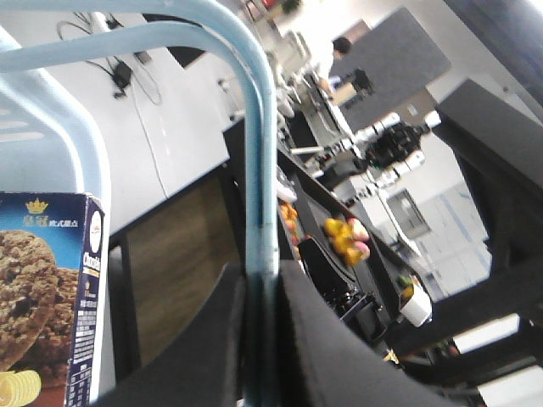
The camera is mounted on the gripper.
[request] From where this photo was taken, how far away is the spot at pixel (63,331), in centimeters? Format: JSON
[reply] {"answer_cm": 22.7}
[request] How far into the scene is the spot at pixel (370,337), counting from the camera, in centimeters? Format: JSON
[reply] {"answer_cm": 45.9}
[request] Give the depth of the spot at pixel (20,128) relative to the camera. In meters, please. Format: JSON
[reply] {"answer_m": 0.243}
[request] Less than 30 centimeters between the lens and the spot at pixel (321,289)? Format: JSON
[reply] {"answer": false}
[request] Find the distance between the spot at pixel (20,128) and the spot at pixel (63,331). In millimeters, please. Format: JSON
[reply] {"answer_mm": 116}
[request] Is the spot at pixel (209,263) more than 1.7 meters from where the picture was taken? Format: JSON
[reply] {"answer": false}
